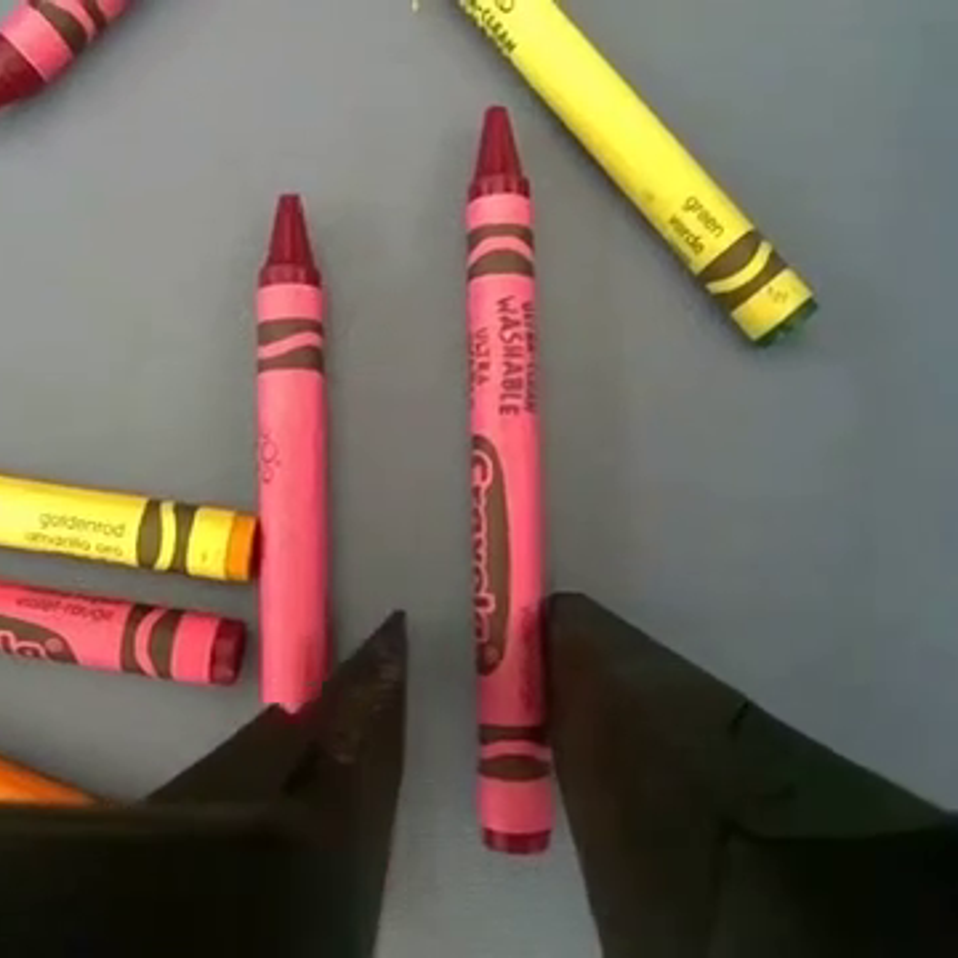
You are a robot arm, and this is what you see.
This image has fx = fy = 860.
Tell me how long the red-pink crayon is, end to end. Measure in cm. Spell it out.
nine centimetres

